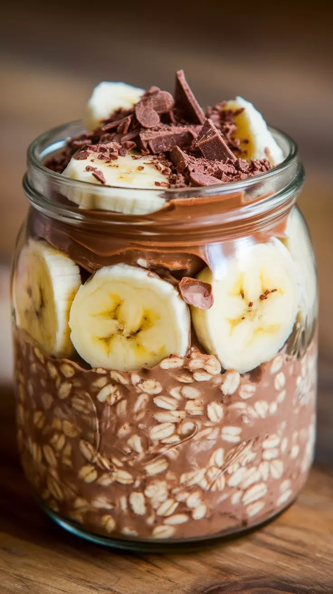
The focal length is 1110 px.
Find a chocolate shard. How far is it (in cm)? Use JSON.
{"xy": [167, 139], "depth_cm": 28.6}
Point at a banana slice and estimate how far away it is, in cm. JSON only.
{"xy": [303, 270], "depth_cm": 29.5}
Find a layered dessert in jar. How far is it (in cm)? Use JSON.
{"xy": [165, 320], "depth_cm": 26.6}
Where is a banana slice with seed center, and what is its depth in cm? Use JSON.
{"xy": [249, 307], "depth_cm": 27.5}
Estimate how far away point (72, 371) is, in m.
0.278
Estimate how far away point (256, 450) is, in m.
0.291
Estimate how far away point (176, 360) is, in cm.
26.9
